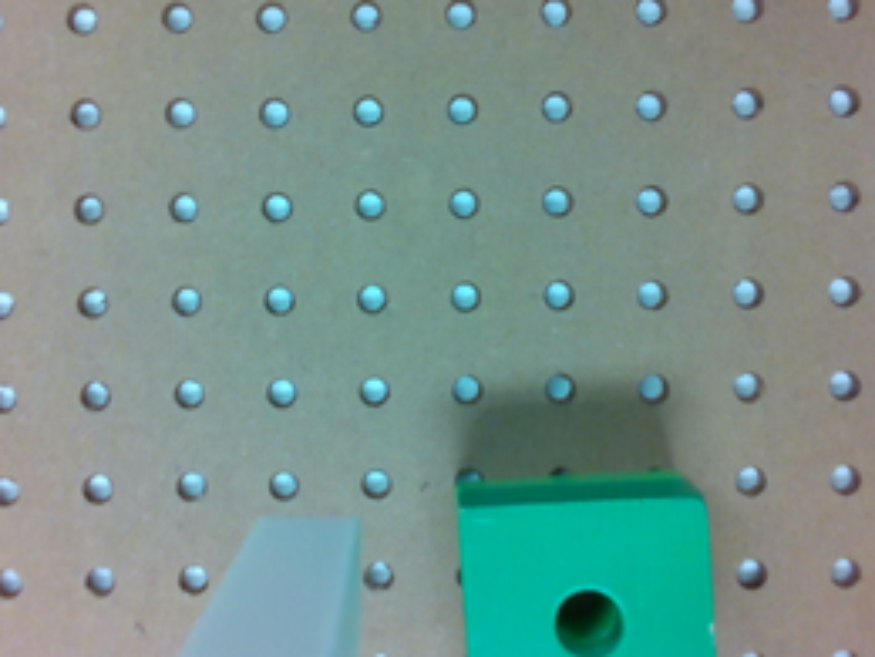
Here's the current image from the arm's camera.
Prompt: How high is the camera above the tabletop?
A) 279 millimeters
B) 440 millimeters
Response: A

